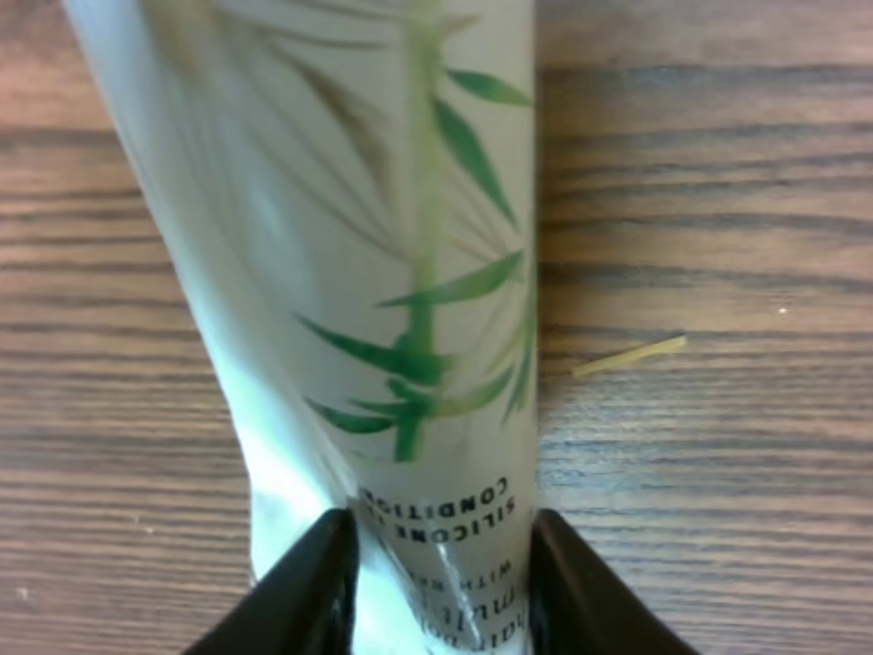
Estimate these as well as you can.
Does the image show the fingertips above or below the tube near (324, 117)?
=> Below
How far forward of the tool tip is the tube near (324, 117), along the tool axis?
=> 0.8 centimetres
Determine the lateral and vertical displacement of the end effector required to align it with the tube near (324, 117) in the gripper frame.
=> Left 1.5 centimetres, up 6.4 centimetres
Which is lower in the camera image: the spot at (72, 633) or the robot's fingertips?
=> The spot at (72, 633)
